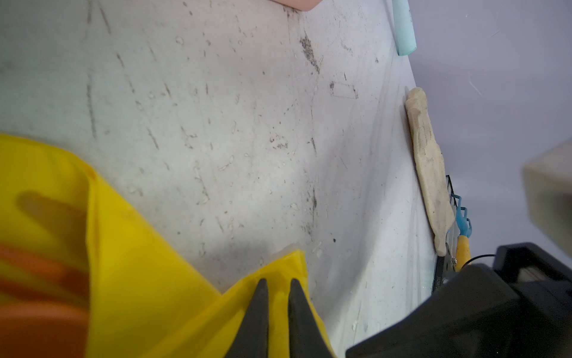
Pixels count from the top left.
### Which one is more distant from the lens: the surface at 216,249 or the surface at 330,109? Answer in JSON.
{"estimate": "surface at 330,109"}

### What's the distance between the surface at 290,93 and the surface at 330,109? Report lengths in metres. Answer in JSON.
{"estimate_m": 0.049}

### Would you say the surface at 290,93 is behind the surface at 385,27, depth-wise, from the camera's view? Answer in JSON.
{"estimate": false}

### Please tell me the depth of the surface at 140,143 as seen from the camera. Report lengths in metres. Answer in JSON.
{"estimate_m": 0.072}

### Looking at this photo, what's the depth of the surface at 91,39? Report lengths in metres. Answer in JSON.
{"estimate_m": 0.066}

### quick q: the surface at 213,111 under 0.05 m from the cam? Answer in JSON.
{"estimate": false}

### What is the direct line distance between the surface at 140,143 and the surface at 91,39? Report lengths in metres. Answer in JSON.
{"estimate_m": 0.035}

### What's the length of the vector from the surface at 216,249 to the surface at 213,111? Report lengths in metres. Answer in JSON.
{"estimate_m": 0.059}

